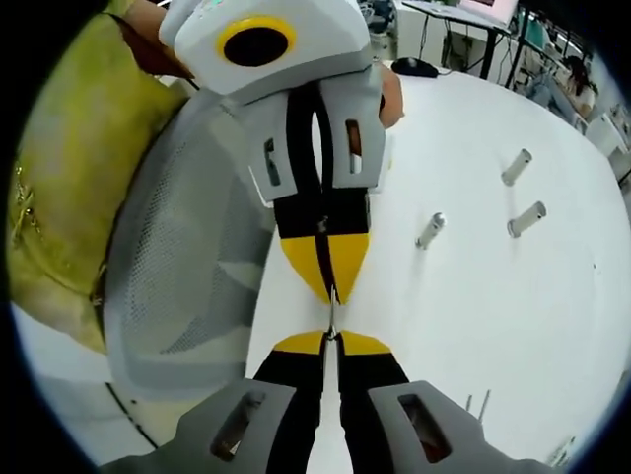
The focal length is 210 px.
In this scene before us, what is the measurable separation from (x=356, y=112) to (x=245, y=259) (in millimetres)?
233

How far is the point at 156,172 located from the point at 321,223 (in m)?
0.188

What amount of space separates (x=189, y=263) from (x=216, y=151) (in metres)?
0.140

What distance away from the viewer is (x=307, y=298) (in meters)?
0.220

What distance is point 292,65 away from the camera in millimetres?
65

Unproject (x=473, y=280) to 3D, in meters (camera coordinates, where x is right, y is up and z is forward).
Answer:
(0.167, -0.044, 0.187)

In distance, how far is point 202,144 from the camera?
20.1 cm

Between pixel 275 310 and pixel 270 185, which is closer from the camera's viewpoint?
pixel 270 185

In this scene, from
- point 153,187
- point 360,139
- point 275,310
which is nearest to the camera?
point 360,139

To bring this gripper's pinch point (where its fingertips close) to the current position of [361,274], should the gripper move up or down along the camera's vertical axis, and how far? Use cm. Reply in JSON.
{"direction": "up", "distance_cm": 2.7}

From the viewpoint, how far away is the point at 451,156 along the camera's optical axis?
243 millimetres

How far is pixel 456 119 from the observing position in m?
0.264

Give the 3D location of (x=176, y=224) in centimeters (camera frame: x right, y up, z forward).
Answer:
(-15.3, 1.7, 17.8)

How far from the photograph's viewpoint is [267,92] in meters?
0.086

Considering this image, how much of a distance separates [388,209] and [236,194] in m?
0.195

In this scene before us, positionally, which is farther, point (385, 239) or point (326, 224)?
point (385, 239)

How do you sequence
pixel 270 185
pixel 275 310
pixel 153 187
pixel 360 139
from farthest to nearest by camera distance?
pixel 275 310 → pixel 153 187 → pixel 270 185 → pixel 360 139

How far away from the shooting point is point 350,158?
0.303ft

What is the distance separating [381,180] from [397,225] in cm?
14.5

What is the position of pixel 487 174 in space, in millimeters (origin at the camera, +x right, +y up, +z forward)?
(236, 97, 223)

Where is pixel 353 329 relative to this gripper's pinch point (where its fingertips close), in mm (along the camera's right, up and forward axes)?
(26, -28, 74)

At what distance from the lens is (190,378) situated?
0.154 meters

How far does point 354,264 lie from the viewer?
107mm

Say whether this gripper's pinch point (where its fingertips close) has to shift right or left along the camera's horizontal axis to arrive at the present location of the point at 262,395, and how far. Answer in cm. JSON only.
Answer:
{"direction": "left", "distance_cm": 2.3}

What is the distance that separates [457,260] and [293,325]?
196 mm

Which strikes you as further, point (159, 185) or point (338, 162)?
point (159, 185)

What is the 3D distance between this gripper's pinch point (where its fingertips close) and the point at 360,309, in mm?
87
